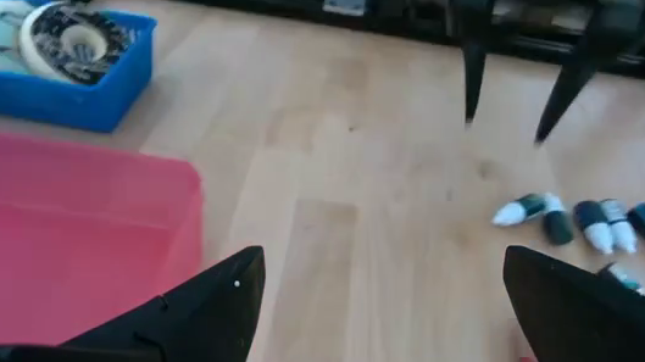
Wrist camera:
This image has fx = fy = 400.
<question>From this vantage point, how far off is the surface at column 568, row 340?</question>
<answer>Around 7.7 cm</answer>
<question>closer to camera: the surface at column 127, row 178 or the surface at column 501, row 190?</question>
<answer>The surface at column 127, row 178</answer>
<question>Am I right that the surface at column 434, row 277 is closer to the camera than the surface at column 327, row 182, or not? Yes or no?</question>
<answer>Yes</answer>
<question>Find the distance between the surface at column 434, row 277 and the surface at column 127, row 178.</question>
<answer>Around 22.1 cm</answer>
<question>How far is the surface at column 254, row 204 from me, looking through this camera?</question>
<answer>Around 31.5 cm</answer>
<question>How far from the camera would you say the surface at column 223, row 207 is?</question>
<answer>Around 31.0 cm</answer>
